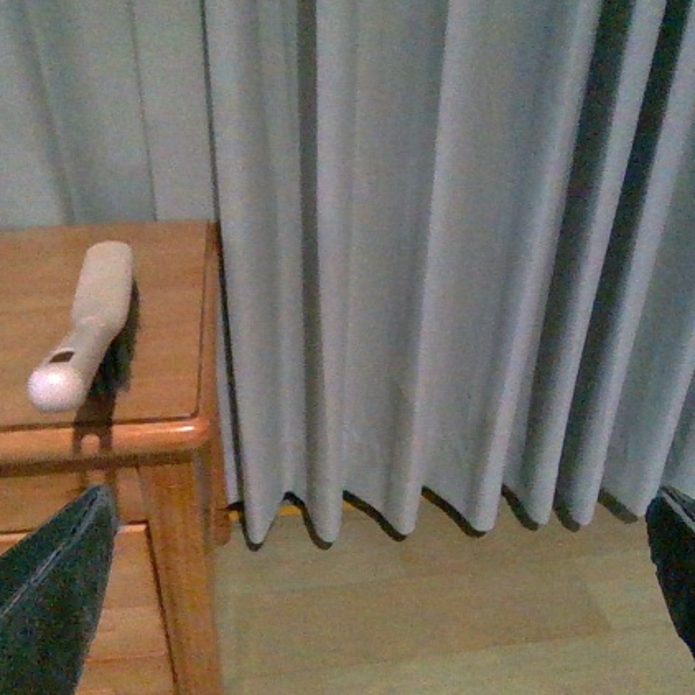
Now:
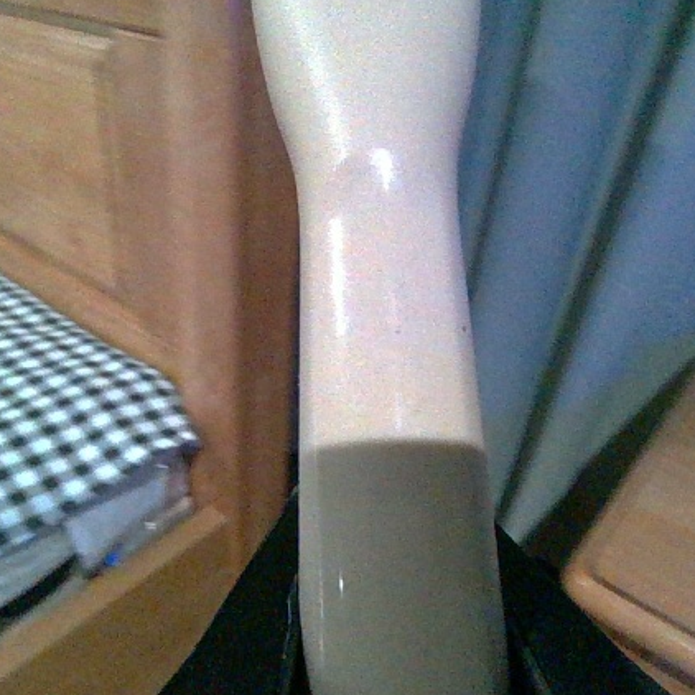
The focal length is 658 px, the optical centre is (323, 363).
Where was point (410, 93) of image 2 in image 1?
out of view
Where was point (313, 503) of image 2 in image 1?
moved
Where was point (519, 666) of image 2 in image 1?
on the gripper
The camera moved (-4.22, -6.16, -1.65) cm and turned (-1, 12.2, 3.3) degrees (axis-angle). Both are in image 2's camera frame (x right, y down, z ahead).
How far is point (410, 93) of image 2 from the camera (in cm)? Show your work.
Match in image 1: out of view, so can't triangulate
Depth ≈ 9.2 cm
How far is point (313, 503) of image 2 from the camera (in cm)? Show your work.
Match in image 1: it moved, so can't triangulate
Depth ≈ 7.6 cm
